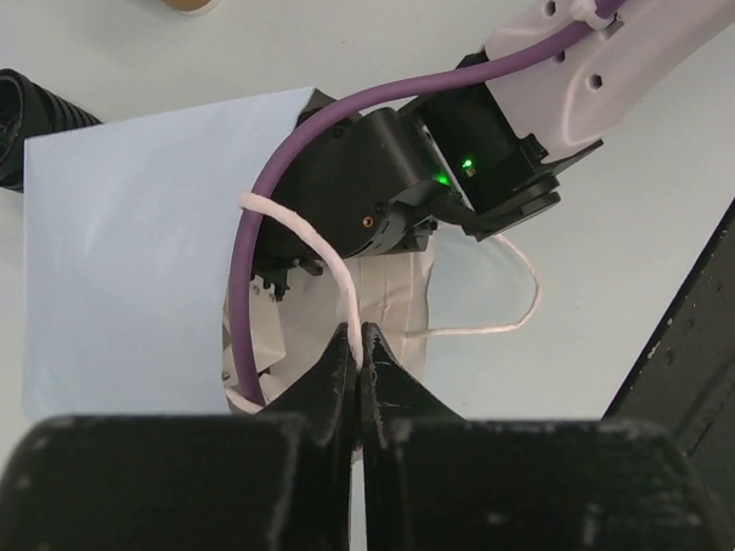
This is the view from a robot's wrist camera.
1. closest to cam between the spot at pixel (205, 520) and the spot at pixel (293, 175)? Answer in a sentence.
That's the spot at pixel (205, 520).
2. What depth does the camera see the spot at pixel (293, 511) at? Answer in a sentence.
The depth is 3.7 cm.
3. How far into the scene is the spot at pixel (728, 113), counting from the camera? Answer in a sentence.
The camera is 35.6 cm from the spot at pixel (728, 113).
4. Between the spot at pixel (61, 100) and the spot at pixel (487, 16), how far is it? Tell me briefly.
Around 36.1 cm, point to point.
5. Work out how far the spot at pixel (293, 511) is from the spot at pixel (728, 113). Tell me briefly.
Around 44.5 cm.
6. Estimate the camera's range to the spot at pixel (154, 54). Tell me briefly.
Approximately 44.1 cm.
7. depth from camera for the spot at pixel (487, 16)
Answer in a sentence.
That's 38.8 cm.
